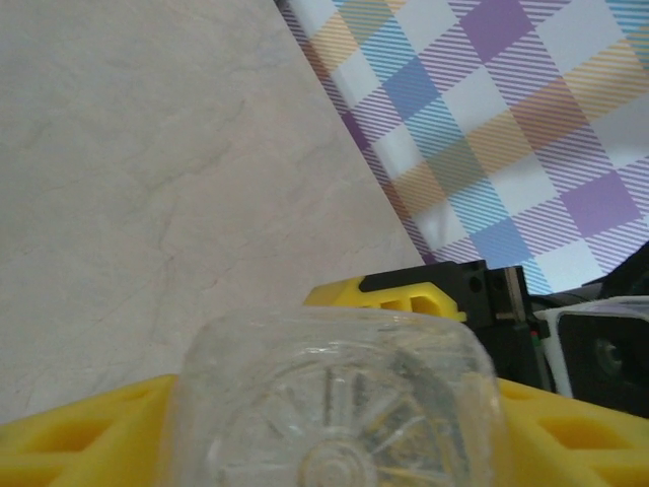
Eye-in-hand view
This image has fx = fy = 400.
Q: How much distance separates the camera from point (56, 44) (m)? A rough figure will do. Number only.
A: 0.42
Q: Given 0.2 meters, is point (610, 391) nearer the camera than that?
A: Yes
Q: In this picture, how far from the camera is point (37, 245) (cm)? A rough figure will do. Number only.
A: 34
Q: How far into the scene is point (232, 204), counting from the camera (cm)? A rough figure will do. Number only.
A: 50
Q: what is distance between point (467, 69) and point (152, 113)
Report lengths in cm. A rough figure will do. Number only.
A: 54
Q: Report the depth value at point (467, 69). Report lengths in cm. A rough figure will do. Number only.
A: 70
